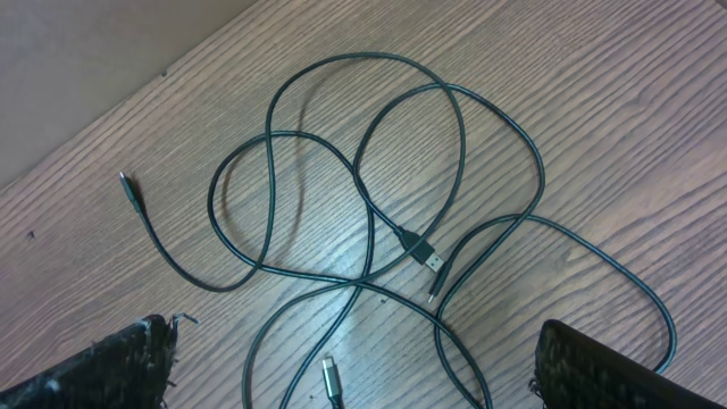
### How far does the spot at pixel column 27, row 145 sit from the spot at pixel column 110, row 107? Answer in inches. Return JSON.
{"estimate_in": 3.2}

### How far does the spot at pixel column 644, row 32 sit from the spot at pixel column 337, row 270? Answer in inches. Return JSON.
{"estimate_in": 13.6}

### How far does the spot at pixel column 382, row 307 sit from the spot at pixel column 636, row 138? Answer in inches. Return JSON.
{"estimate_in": 10.2}

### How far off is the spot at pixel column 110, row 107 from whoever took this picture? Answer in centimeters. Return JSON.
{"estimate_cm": 37.6}

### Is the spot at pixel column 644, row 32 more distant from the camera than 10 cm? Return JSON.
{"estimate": true}

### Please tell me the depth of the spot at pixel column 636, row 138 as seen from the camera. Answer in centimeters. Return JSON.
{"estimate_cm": 30.9}

